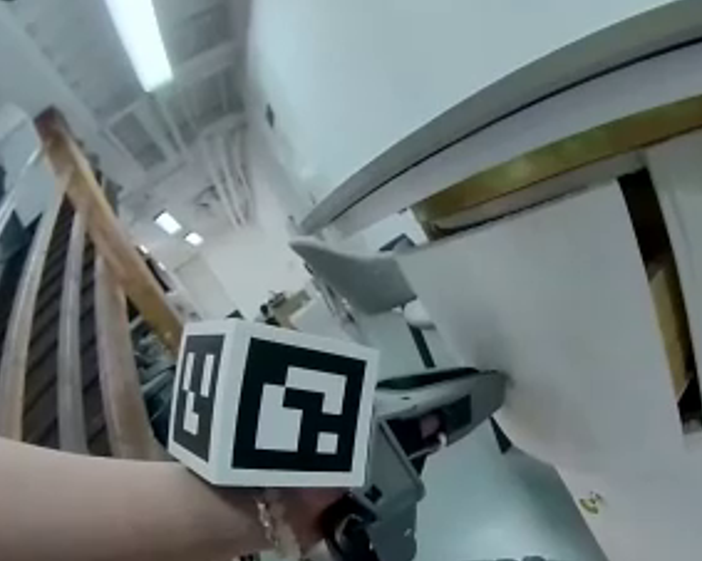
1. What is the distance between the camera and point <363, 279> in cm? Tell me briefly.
Maybe 97.4 cm.
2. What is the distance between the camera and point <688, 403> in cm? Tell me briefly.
Maybe 20.1 cm.
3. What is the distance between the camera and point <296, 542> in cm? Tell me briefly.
Maybe 18.2 cm.
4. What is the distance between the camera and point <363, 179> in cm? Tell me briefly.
Maybe 19.7 cm.
